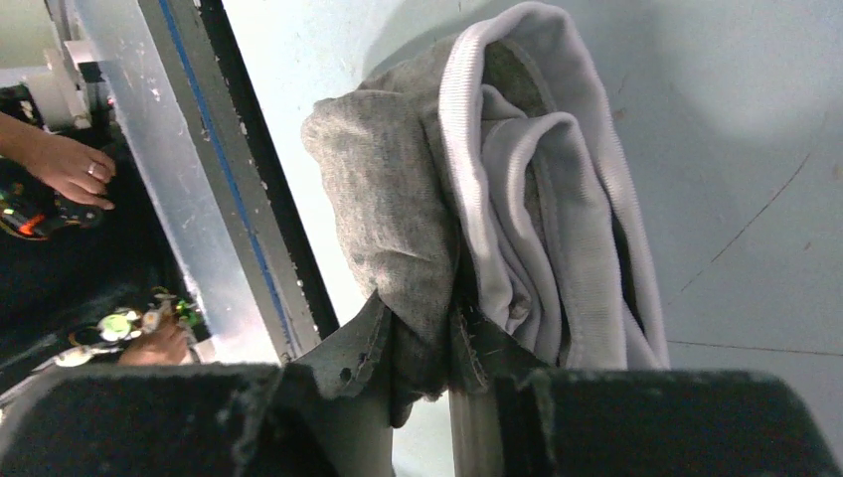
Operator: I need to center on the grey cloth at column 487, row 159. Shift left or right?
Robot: Right
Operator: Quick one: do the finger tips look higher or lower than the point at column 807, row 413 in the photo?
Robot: Higher
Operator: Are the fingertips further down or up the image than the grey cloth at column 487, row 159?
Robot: Down
